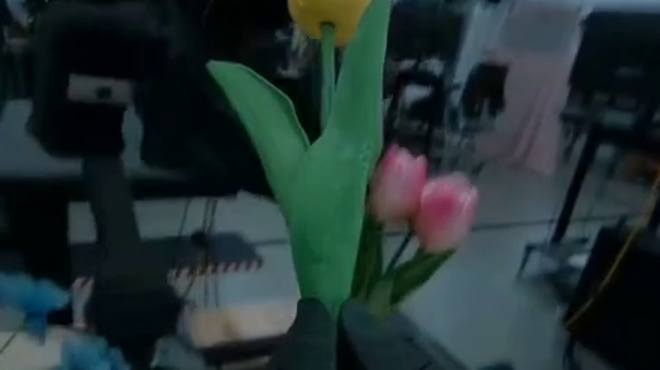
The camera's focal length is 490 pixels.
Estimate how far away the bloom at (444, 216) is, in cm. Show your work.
Physical size: about 4.9 cm
Endpoints: (434, 252), (456, 174)
Size in pixels = sqrt((456 - 434)^2 + (252 - 174)^2) = 81 px
Distance from the camera = focal length * physical size / size in pixels = 490 * 4.9 / 81 = 29.6 cm
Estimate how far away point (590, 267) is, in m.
2.17
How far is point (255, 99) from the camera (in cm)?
14.6
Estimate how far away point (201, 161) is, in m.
0.22
